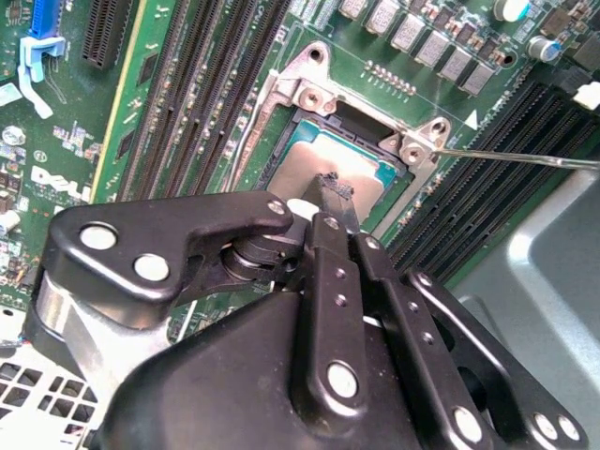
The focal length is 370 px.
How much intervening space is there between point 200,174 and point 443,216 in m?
0.109

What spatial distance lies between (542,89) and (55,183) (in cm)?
20.1

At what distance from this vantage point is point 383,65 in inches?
5.27

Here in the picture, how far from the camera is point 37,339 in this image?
7.8 cm

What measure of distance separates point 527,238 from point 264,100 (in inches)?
5.28

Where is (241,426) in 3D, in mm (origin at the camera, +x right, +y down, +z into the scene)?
(-8, 29, 53)

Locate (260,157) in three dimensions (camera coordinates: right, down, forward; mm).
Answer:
(-16, -27, 154)

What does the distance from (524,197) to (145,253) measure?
0.161 metres

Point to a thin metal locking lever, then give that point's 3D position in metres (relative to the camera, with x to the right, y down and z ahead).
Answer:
[525, 157], at (0.067, -0.019, 0.109)

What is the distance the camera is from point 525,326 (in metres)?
0.151

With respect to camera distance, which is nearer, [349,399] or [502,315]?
[349,399]

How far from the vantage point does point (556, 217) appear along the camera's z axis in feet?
0.535

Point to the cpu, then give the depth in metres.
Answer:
(323,159), 0.146 metres

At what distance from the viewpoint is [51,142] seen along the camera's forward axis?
150 millimetres

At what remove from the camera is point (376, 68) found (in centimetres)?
13.4

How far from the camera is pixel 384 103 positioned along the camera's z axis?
141 mm

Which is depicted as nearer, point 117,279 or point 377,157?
point 117,279

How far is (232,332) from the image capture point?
0.220 feet

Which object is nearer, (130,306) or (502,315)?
(130,306)
